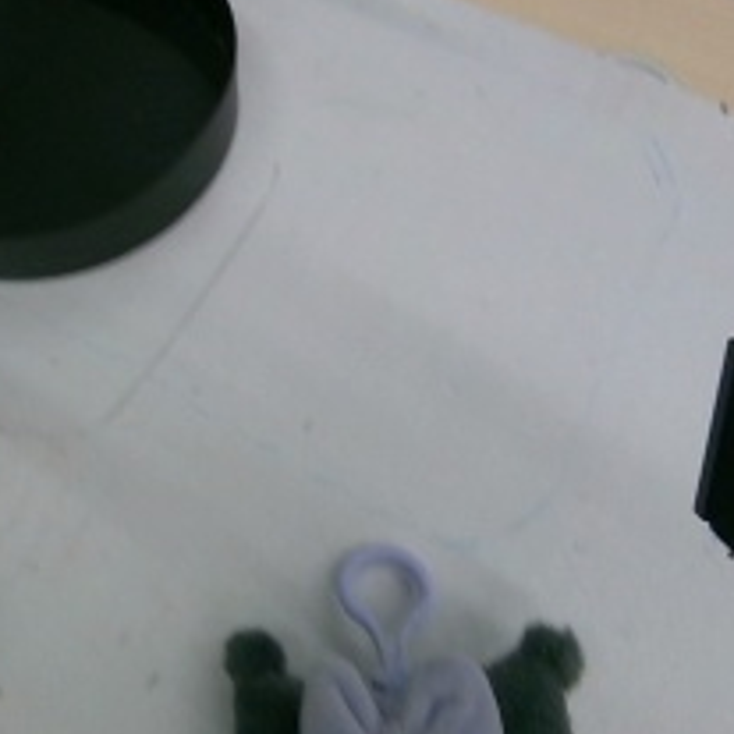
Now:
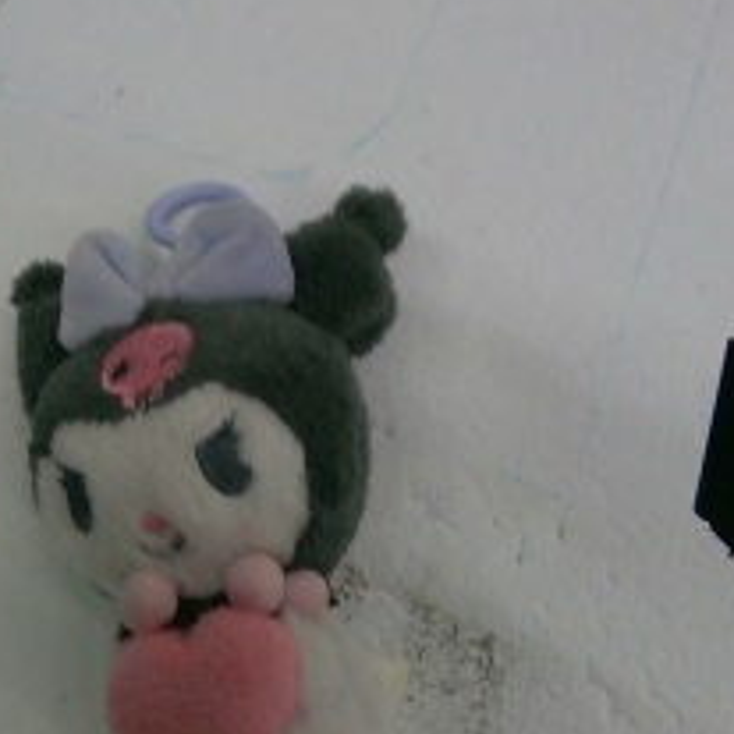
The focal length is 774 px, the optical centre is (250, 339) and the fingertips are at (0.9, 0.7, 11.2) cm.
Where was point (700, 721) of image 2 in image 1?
out of view
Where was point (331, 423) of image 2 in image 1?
out of view
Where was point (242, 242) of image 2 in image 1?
[467, 712]
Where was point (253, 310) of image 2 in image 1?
out of view
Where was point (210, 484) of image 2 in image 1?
out of view
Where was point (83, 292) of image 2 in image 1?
out of view
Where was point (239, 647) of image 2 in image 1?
out of view
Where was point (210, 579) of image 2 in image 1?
out of view
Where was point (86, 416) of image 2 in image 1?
out of view
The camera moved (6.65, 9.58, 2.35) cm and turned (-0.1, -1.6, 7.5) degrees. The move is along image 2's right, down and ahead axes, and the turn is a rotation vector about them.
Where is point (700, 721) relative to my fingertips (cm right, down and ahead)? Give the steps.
In image 1: out of view, so can't triangulate
Depth by eye ≈ 15.0 cm
Right of the camera = (x - centre x) · depth / focal length = (700 - 250) · 15.0 / 774 = 8.7 cm
Down from the camera = (y - centre y) · depth / focal length = (721 - 339) · 15.0 / 774 = 7.4 cm
Offset = (right, down, depth) - fingertips = (8.7, 7.4, 15.0) - (0.9, 0.7, 11.2) = (7.8, 6.7, 3.8) cm
If I closed now, would that point be between the fingertips? no
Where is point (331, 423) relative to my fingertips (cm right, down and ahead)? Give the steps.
In image 1: out of view, so can't triangulate
Depth by eye ≈ 13.2 cm
Right of the camera = (x - centre x) · depth / focal length = (331 - 250) · 13.2 / 774 = 1.4 cm
Down from the camera = (y - centre y) · depth / focal length = (423 - 339) · 13.2 / 774 = 1.4 cm
Offset = (right, down, depth) - fingertips = (1.4, 1.4, 13.2) - (0.9, 0.7, 11.2) = (0.5, 0.7, 2.0) cm
If I closed now, would that point be between the fingertips? no
